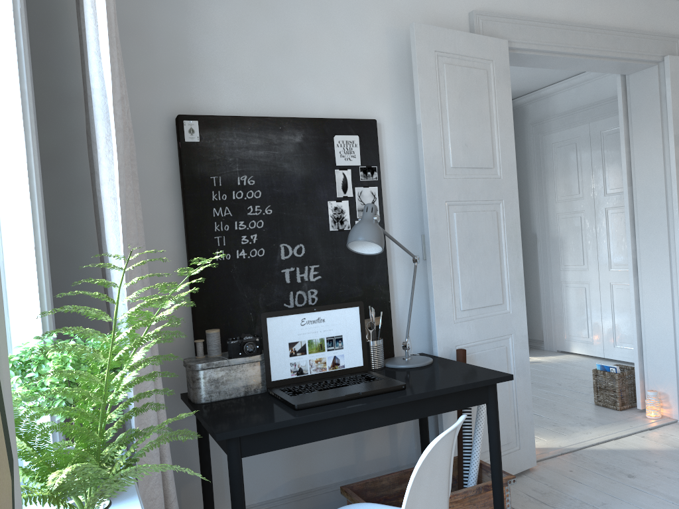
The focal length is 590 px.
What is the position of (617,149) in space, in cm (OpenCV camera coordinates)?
(258, -108, 546)

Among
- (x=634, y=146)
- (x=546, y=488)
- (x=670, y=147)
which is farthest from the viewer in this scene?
(x=634, y=146)

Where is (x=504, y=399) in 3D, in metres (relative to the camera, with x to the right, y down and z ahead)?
(0.87, 0.71, 3.10)

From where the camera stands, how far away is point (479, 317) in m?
3.01

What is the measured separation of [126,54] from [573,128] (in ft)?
15.6

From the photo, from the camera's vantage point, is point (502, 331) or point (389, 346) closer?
point (389, 346)

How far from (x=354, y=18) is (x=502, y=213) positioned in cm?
125

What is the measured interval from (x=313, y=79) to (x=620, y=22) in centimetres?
214

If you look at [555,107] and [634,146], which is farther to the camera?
[555,107]

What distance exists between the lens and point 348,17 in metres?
2.86

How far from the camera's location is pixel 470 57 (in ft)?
9.89

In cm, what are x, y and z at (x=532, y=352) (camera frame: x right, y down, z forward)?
(210, 96, 641)

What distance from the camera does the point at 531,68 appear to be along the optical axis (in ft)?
17.8

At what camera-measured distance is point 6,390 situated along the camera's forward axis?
513 millimetres

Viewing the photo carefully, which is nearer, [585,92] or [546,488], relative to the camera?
[546,488]

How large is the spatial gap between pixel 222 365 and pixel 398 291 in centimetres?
108

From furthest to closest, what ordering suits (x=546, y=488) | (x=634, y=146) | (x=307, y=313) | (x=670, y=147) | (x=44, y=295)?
(x=634, y=146), (x=670, y=147), (x=546, y=488), (x=307, y=313), (x=44, y=295)

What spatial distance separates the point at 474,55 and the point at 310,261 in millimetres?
1383

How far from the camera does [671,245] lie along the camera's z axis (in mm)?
3801

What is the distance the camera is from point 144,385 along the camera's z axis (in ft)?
5.53

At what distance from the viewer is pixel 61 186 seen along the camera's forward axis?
91.8 inches

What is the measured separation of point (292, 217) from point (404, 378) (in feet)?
2.89

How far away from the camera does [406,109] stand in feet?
9.81
